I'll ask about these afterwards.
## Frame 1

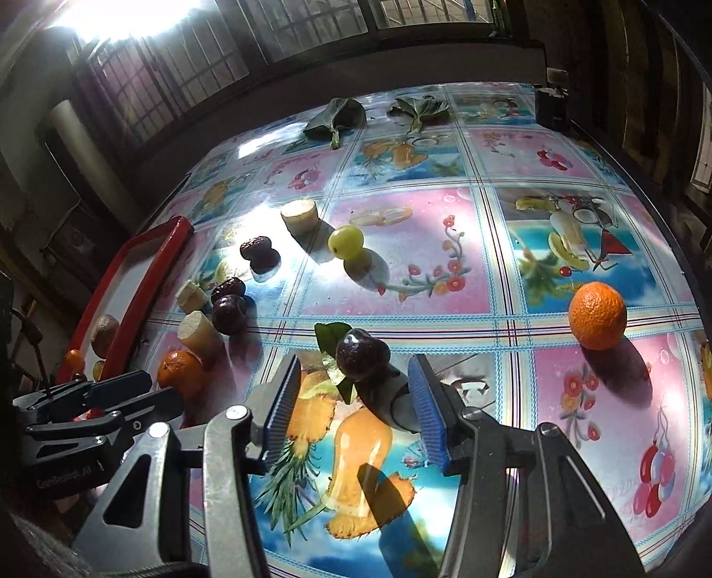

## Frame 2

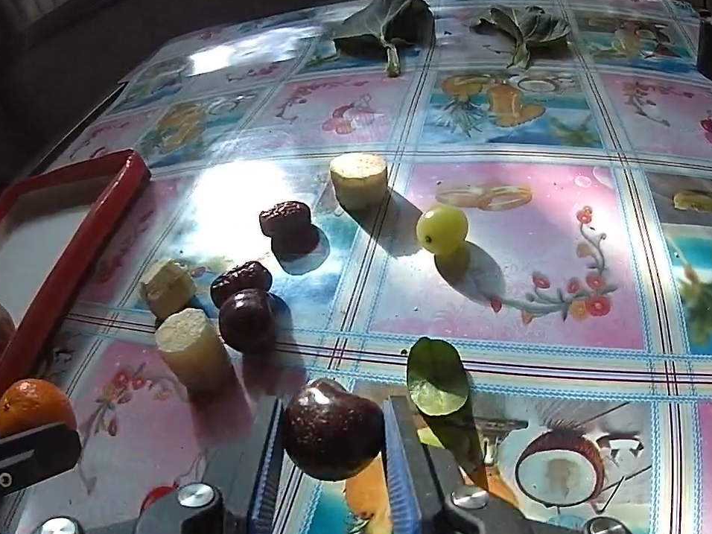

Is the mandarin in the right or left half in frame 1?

Right.

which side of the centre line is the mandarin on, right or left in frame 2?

Left.

